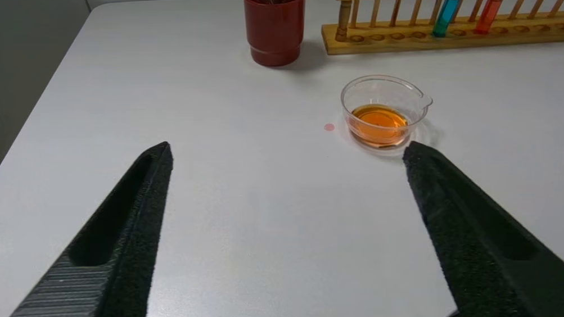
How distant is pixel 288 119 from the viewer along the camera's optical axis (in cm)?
42.7

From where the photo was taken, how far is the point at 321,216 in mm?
335

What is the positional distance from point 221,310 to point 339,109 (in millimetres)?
266

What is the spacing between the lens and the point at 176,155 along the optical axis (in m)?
0.389

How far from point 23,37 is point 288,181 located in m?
0.692

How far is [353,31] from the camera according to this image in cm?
53.0

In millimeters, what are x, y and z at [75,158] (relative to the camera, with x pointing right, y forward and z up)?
(-229, 388, 0)

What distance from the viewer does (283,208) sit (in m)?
0.341

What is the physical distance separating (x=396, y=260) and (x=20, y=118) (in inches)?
37.60

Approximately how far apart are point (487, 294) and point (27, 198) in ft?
1.333

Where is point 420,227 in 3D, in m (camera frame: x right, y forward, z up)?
(0.121, 0.325, -0.061)

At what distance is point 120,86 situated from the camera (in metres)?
0.477

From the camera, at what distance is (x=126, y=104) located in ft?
1.483

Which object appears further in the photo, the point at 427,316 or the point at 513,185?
the point at 513,185

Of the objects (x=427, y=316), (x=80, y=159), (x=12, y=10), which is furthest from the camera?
(x=12, y=10)

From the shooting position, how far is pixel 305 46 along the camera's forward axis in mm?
529

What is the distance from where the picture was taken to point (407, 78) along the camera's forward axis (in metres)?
0.476

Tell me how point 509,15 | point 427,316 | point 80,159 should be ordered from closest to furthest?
point 427,316
point 80,159
point 509,15

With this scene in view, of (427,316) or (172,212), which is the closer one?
(427,316)

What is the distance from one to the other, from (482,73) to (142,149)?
17.07 inches

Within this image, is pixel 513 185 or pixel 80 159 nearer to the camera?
pixel 513 185

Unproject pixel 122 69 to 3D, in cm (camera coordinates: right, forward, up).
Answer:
(-22.6, 50.3, 12.6)

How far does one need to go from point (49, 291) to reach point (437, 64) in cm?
51.8
